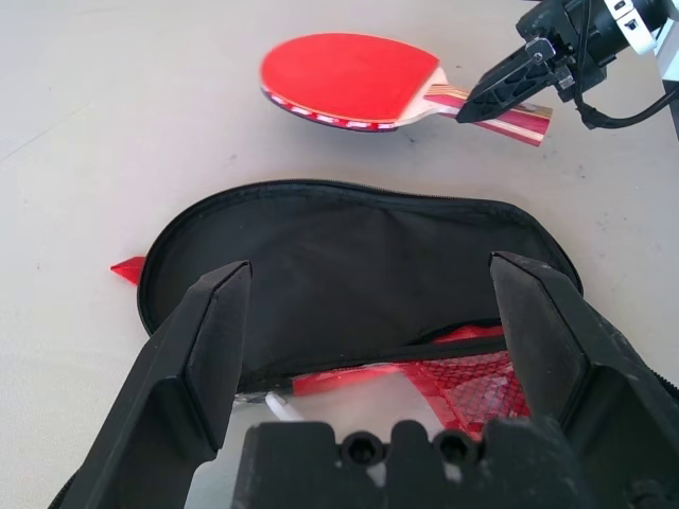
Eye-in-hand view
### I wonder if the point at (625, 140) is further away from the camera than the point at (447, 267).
yes

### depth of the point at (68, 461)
Its depth is about 205 mm.

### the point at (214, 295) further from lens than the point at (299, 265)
no

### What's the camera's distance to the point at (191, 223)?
Estimated at 319 mm.

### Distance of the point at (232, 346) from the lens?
Approximately 105 mm.

